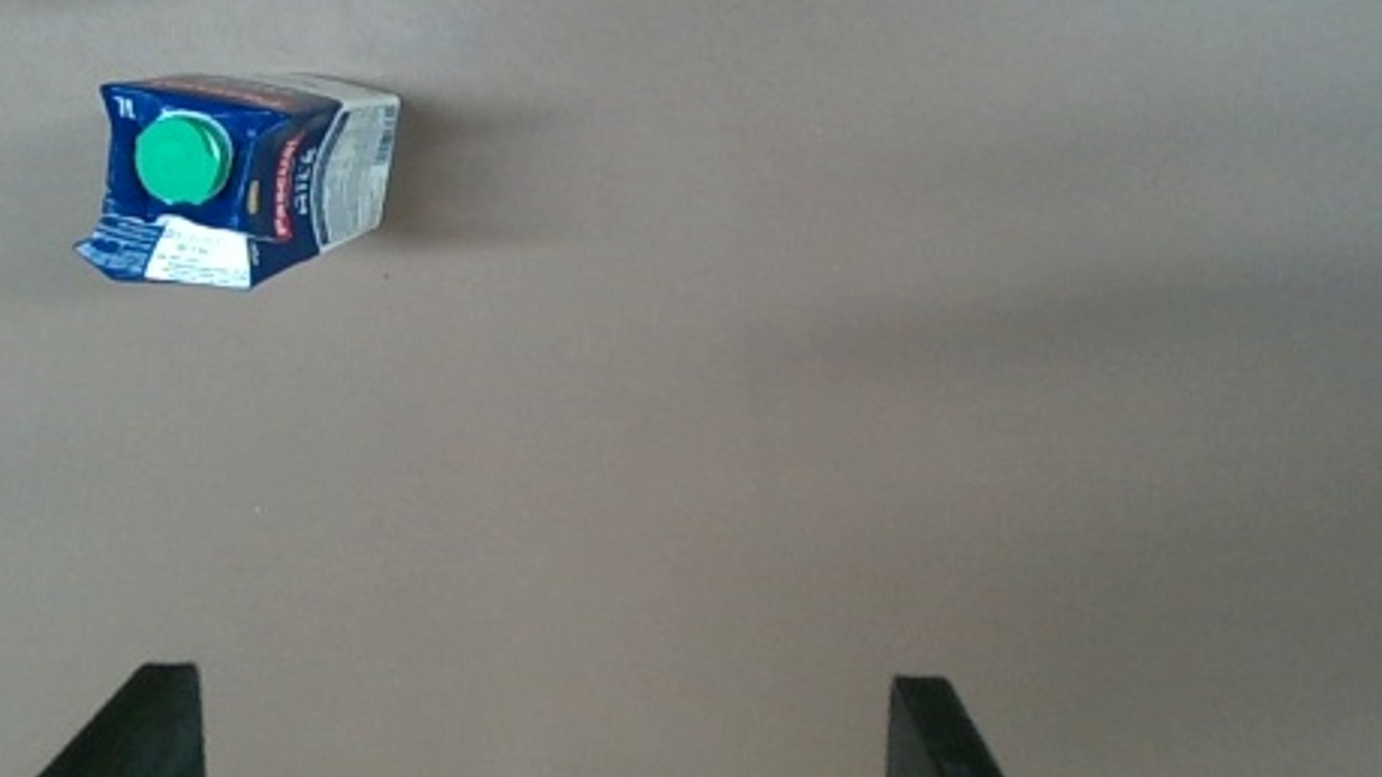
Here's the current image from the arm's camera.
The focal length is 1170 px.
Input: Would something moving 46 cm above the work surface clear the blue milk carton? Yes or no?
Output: yes
